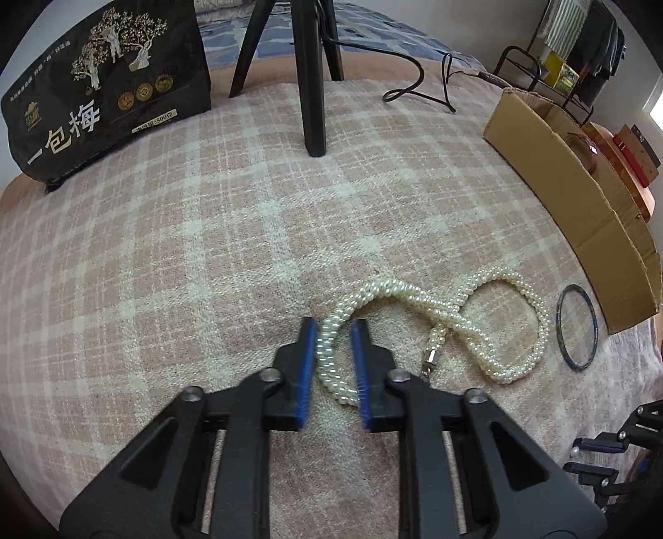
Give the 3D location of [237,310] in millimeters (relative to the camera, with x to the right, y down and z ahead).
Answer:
(-46, 23, 116)

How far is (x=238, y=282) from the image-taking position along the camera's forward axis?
12.2 centimetres

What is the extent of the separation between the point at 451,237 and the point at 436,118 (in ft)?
0.475

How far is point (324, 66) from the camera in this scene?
0.247 meters

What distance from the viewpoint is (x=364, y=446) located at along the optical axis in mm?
93

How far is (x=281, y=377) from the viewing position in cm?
7.8

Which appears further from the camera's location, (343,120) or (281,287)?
(343,120)

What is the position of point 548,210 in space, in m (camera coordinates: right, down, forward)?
(0.202, -0.048, 0.171)

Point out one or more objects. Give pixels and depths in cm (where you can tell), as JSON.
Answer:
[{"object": "white twisted pearl necklace", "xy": [434, 315]}, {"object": "pink checked blanket", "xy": [206, 248], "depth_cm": 12.9}]

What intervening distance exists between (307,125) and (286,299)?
125 millimetres

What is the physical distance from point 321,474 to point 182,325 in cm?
9.8

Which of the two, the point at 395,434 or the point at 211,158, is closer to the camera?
the point at 395,434

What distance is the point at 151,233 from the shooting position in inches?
5.08

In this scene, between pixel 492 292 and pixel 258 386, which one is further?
pixel 492 292

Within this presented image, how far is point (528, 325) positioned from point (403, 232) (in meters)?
0.104

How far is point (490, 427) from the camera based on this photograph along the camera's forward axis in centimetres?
5.1

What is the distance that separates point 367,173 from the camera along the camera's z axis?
16.3 centimetres

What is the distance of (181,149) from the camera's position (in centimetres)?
16.3
